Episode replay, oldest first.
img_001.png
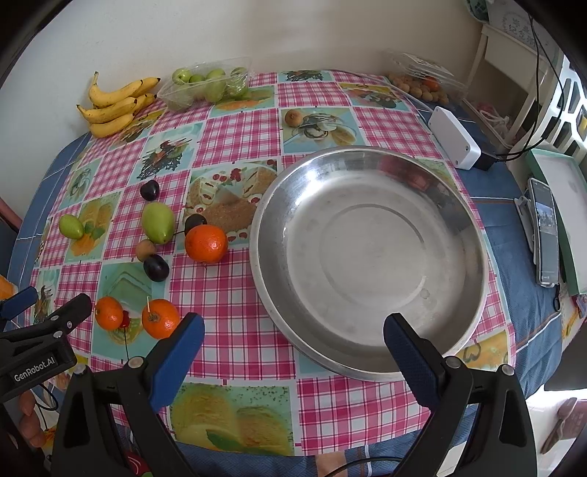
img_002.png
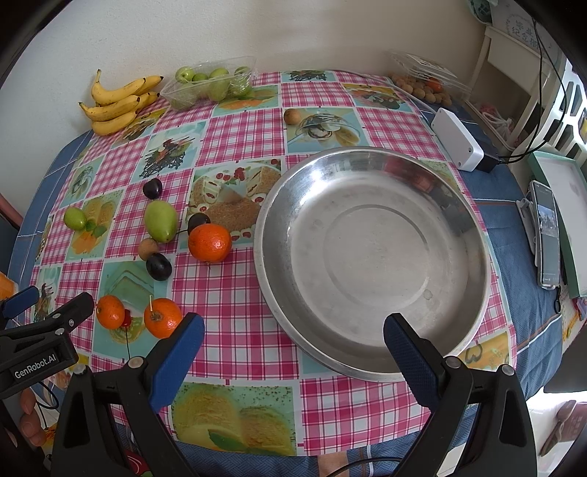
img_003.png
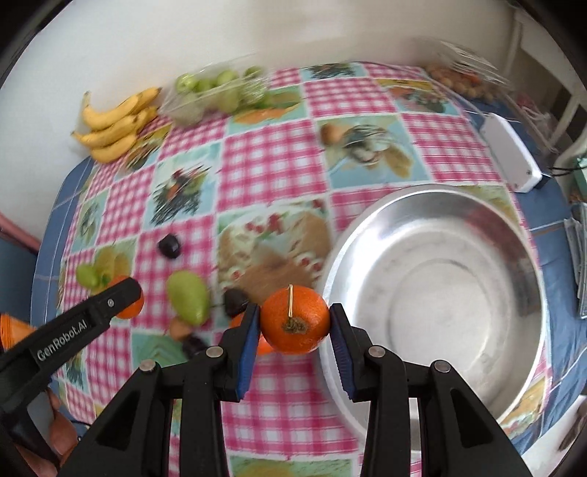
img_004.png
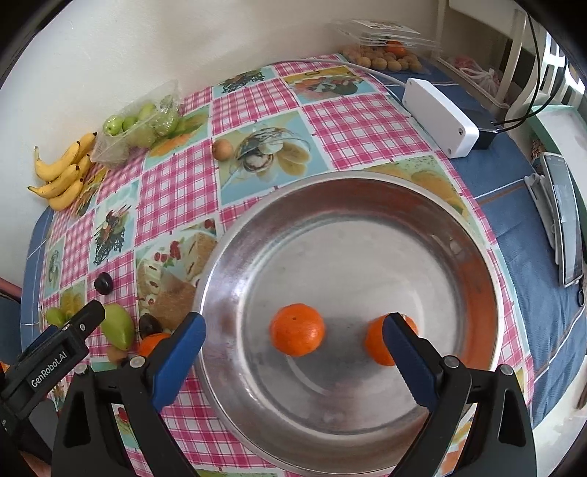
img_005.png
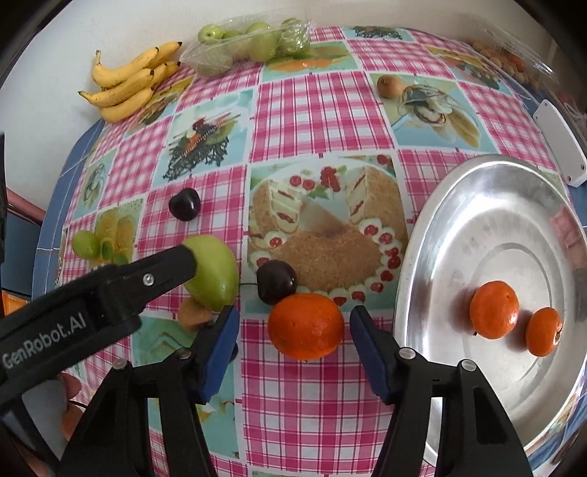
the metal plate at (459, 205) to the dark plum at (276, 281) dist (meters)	0.131
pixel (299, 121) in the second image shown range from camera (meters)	0.285
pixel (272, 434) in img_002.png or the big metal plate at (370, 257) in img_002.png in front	pixel (272, 434) in img_002.png
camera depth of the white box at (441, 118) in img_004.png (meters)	0.179
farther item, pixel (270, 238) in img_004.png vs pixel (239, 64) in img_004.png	pixel (239, 64) in img_004.png
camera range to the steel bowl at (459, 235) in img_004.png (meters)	0.140
